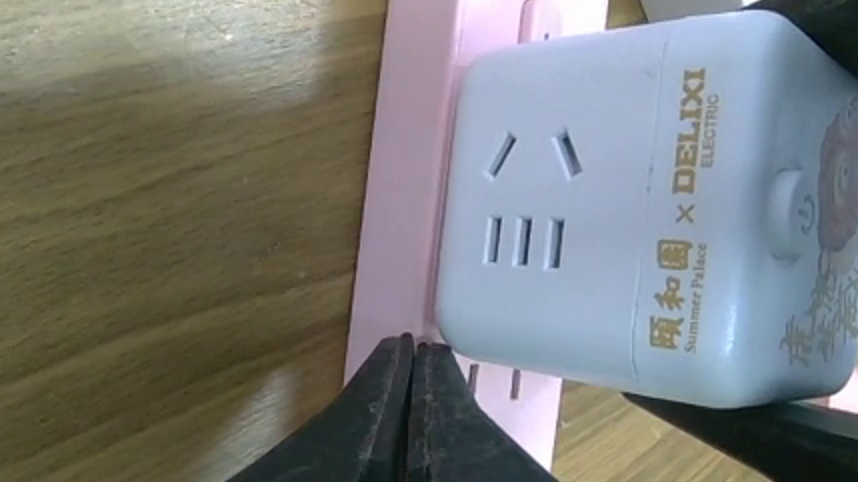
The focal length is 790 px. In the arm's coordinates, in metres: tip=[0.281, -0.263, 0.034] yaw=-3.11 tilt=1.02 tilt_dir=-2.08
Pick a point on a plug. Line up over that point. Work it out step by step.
Plug: at (661, 203)
Spot straight below the gripper: (414, 354)
Error right in the image: about 0.005 m
Error up in the image: about 0.028 m
Image right, in the arm's axes = (cos(yaw), sin(yaw)) = (cos(-3.11), sin(-3.11)) = (-1.000, -0.032)
Image up, in the arm's axes = (-sin(yaw), cos(yaw)) = (0.032, -1.000)
Move = error right * image right + error up * image up = 0.005 * (-1.000, -0.032) + 0.028 * (0.032, -1.000) = (-0.004, -0.028) m
Goal = tip + move = (0.281, -0.263) + (-0.004, -0.028) = (0.277, -0.291) m
Distance to move = sqrt((-0.004)^2 + (-0.028)^2) = 0.028 m
Already lined up (within 0.02 m)? 0.028 >= 0.02, so no
